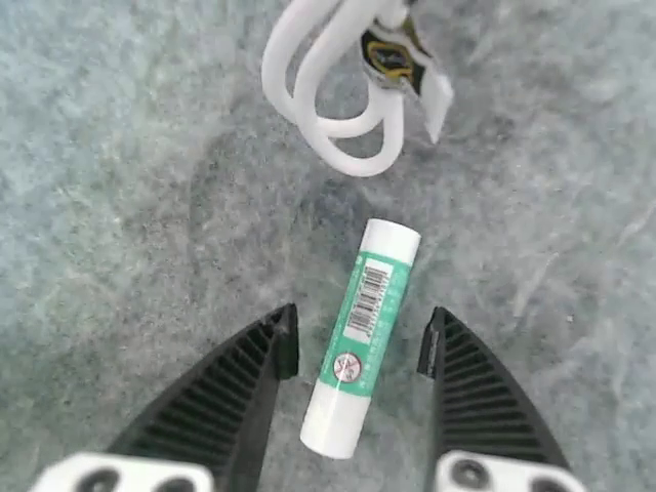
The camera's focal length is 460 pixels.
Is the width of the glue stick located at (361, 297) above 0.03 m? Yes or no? No
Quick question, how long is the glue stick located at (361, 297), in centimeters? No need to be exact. That's around 8 cm.
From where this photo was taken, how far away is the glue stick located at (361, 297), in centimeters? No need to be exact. The depth is 16 cm.
